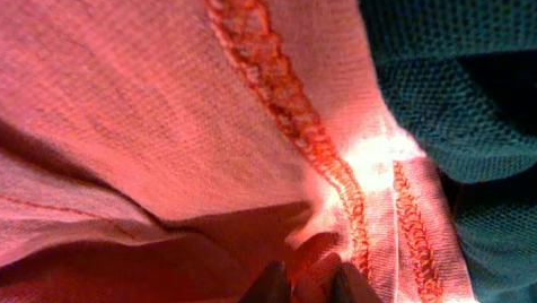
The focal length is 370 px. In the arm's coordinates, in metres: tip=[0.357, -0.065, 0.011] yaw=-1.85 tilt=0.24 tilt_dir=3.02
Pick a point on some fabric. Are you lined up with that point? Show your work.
Fabric: pixel (521, 29)
Going straight down, the gripper lands at: (308, 281)
Offset right in the image ≈ 0.022 m
Offset up in the image ≈ 0.072 m
Image right, in the arm's axes = (cos(yaw), sin(yaw)) = (cos(-1.85), sin(-1.85)) = (-0.276, -0.961)
Image up, in the arm's axes = (-sin(yaw), cos(yaw)) = (0.961, -0.276)
Move = offset right * image right + offset up * image up = 0.022 * (-0.276, -0.961) + 0.072 * (0.961, -0.276) = (0.063, -0.041) m
Goal = tip + move = (0.357, -0.065) + (0.063, -0.041) = (0.420, -0.106) m
Distance to move = sqrt(0.063^2 + (-0.041)^2) = 0.075 m
Lined up (within 0.02 m)? 0.075 >= 0.02, so no
